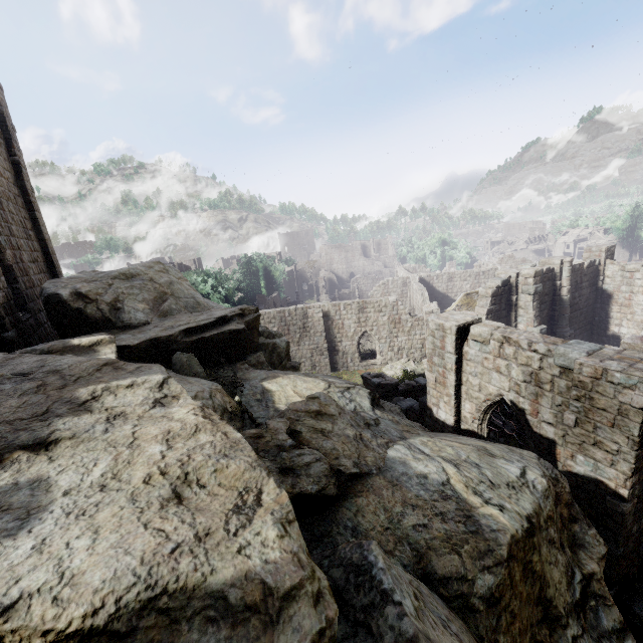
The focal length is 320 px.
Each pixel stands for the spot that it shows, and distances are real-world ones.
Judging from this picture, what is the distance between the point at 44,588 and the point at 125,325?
365 inches

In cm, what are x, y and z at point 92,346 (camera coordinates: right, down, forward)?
(-463, 50, 652)

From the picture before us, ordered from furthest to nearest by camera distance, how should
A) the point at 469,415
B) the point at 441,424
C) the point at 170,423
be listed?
the point at 441,424 > the point at 469,415 > the point at 170,423

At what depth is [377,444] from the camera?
5.69 metres

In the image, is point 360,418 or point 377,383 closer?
point 360,418

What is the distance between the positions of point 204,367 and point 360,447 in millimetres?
6267

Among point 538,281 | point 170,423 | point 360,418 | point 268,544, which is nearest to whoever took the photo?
point 268,544

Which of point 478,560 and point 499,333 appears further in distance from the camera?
point 499,333

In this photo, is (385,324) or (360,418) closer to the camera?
(360,418)

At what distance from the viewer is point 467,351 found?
412 inches

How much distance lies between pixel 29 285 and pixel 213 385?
9.97 metres

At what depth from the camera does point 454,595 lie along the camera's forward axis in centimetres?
353

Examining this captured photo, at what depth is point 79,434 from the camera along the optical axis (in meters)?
3.27

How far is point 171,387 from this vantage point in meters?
4.25

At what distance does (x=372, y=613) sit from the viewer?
2.59 m

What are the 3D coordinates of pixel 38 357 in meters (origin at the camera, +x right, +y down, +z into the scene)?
(-4.42, 0.56, 5.02)

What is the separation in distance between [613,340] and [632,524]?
20.9 meters

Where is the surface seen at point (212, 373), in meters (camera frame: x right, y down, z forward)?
(-3.04, 1.44, 8.98)

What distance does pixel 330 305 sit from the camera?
28531 millimetres

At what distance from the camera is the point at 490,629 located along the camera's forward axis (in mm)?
3385

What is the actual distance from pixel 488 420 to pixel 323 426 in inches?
305

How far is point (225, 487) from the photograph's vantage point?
2635 mm

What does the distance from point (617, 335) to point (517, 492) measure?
25454 millimetres
